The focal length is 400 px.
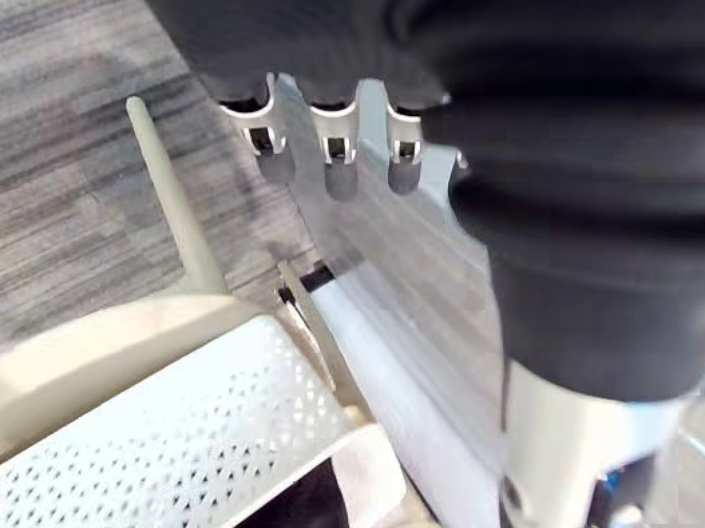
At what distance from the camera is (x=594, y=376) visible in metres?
0.079

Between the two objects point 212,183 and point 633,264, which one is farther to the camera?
point 212,183

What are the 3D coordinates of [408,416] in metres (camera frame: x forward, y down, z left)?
(0.700, 0.267, -0.099)

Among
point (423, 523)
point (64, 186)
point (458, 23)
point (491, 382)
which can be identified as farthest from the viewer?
point (64, 186)

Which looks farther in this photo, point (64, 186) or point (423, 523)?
point (64, 186)

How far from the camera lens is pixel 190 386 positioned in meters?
0.300

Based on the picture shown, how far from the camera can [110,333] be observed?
30.2 centimetres

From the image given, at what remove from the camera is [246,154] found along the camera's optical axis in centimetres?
73.4

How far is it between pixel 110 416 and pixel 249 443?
107mm

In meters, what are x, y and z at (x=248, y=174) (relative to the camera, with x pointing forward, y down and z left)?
(0.761, -0.165, 0.190)

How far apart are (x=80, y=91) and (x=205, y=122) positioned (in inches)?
6.30

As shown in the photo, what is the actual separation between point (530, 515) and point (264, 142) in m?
0.145

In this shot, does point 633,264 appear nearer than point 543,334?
Yes

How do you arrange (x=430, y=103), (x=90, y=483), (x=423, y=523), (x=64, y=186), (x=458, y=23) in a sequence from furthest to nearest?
(x=64, y=186) > (x=423, y=523) > (x=90, y=483) > (x=430, y=103) > (x=458, y=23)

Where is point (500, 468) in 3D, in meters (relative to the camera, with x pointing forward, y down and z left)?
(0.581, 0.302, -0.219)

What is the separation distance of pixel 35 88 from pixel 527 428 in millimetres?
675

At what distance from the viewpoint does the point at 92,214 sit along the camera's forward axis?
2.205ft

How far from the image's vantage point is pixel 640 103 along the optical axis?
0.039 meters

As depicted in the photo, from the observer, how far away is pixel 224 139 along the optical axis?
69.9cm

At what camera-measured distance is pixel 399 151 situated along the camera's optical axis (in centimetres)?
16.0

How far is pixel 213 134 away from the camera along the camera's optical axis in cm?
68.5

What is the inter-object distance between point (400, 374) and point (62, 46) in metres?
0.688

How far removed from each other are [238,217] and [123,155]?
0.723ft
